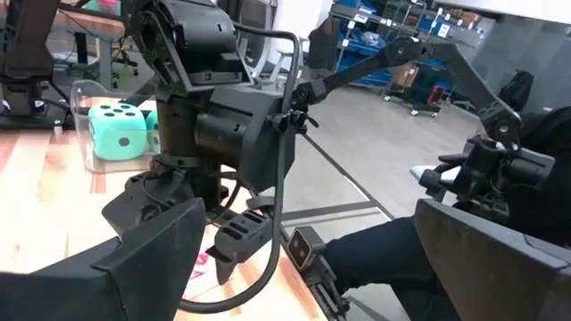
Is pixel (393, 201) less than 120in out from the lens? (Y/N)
Y
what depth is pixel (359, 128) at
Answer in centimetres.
370.6cm
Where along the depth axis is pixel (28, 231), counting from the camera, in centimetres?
36.0cm
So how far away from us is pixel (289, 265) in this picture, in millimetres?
418mm
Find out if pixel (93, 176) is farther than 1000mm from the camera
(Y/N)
N
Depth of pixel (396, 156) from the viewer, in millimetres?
3200mm
